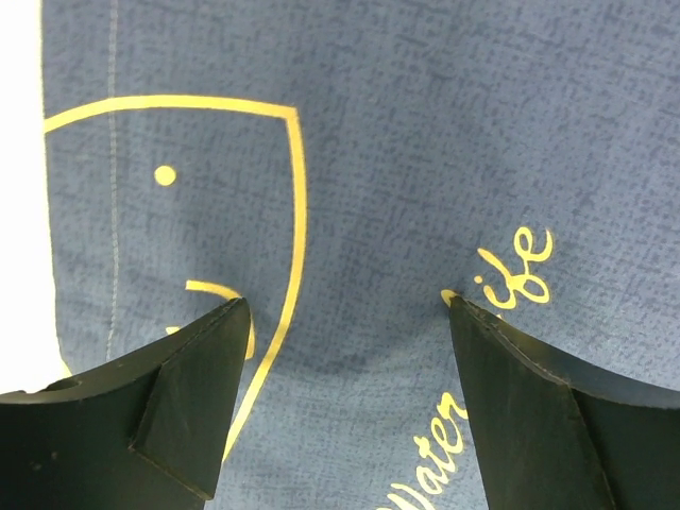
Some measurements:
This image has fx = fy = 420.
Estimate, in the real 3D scene, the distance from the surface at x=92, y=322 to the surface at x=180, y=377. I need it in mm. Answer in JSON.
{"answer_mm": 89}
Estimate, in the real 3D scene, the distance from the surface at x=354, y=410 to the surface at x=322, y=341. I need it in mm. Answer in JSON.
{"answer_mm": 33}
Estimate, in the real 3D scene, the distance from the surface at x=259, y=182 to the surface at x=141, y=226. I need it in mm. Answer in JSON.
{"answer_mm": 46}
